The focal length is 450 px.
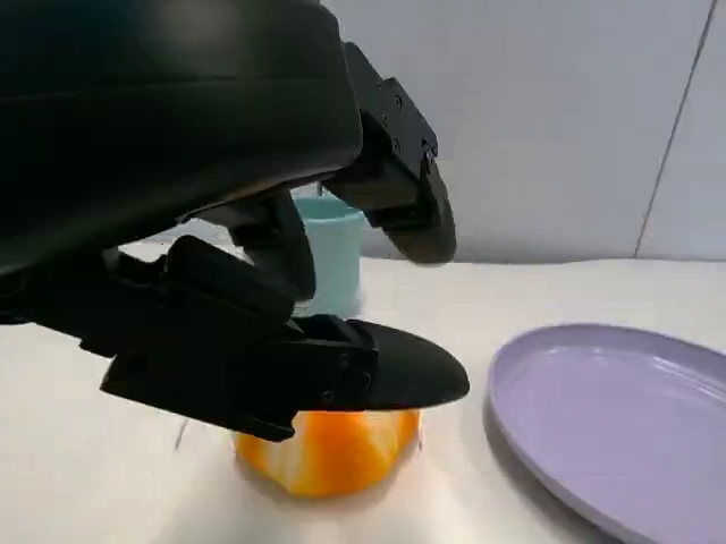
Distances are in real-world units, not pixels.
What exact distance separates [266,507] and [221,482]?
0.030m

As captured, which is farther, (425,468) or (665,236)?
(665,236)

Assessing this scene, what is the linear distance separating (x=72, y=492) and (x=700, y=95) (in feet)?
2.193

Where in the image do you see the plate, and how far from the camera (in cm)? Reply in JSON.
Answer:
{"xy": [613, 421], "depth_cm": 27.7}

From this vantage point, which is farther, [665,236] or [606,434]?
[665,236]

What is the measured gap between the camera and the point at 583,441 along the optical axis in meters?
0.260

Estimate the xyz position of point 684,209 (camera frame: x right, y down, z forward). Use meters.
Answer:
(0.390, -0.081, 0.547)

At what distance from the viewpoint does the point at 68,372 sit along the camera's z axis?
1.054 ft

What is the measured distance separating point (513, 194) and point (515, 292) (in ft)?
0.493

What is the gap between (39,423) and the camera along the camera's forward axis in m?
0.273

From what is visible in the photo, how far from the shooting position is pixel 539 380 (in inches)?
12.35

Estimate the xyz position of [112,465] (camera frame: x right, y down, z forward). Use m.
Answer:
(-0.141, 0.106, 0.244)

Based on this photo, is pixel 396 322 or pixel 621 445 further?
pixel 396 322

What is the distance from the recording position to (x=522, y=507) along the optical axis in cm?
22.3

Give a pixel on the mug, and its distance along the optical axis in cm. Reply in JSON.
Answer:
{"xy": [335, 255], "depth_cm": 35.6}

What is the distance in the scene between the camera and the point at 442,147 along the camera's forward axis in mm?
528

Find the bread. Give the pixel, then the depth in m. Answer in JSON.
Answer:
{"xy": [330, 455], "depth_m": 0.215}

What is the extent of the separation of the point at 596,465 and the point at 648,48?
1.497 feet

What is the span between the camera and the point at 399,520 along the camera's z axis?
0.706 ft

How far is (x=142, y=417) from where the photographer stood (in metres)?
0.279
